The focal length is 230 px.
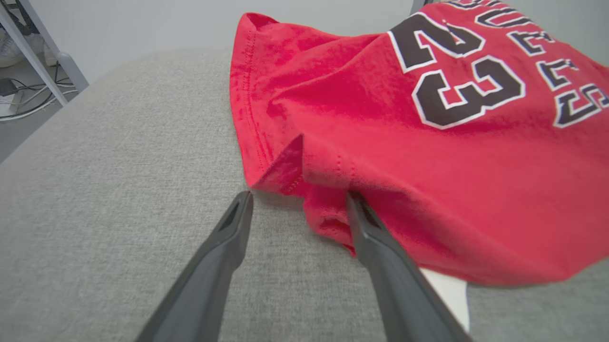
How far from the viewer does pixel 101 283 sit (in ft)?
0.368

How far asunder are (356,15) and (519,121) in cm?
57.7

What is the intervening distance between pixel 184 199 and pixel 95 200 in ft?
0.197

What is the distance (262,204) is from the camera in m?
0.138

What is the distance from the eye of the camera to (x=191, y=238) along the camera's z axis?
0.414 ft

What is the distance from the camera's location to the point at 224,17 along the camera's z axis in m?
0.591

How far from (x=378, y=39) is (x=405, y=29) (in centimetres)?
2.2

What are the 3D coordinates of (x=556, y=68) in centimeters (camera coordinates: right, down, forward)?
(19.1, -8.6, 16.4)

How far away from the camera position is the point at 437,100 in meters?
0.166

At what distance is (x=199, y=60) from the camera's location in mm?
295

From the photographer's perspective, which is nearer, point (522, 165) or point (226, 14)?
point (522, 165)

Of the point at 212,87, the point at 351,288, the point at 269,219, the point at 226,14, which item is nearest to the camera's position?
the point at 351,288

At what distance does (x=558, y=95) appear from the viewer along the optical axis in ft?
0.504

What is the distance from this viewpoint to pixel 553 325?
10.0 centimetres

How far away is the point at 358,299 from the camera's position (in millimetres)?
107

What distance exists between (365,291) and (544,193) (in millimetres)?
126

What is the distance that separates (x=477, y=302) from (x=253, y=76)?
21.5 cm

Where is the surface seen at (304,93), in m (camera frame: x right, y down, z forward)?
(0.001, -0.067, 0.178)

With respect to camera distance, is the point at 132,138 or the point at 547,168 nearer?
the point at 547,168

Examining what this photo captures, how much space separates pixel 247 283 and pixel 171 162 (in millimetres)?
105

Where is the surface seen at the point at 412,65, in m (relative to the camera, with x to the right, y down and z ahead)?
(0.079, -0.084, 0.168)

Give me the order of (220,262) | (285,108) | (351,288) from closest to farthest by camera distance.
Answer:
(220,262), (351,288), (285,108)

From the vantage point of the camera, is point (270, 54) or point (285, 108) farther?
point (270, 54)
